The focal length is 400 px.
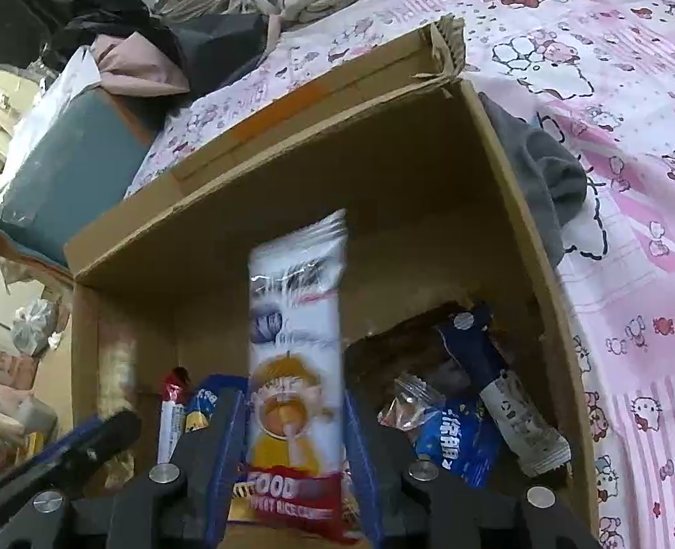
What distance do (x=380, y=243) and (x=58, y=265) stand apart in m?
0.49

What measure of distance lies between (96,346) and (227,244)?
12.6 cm

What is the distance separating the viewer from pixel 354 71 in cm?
30.9

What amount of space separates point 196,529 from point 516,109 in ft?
1.14

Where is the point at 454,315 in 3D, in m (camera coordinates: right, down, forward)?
(0.058, 0.020, 0.189)

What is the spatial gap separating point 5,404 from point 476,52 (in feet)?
7.60

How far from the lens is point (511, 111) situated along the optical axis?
293mm

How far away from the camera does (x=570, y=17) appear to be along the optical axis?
320mm

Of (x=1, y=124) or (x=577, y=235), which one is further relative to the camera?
(x=1, y=124)

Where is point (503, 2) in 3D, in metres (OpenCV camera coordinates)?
(0.230, -0.358, 0.397)

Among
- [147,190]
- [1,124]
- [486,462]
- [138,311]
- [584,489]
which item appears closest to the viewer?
[584,489]

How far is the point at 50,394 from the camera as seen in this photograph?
4.943ft

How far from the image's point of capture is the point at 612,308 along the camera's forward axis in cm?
19.3

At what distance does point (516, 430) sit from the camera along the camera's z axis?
0.15 metres

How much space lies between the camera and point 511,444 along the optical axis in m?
0.16

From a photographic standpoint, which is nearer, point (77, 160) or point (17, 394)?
point (77, 160)

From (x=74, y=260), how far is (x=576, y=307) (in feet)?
1.14

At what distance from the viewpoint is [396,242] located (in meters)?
0.25

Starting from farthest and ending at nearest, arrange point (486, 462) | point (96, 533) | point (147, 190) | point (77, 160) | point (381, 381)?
point (77, 160)
point (147, 190)
point (381, 381)
point (486, 462)
point (96, 533)

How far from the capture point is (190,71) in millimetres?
728

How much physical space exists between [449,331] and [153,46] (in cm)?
99.8

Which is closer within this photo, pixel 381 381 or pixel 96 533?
pixel 96 533

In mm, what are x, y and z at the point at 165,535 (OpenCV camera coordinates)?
(-31, 49, 57)
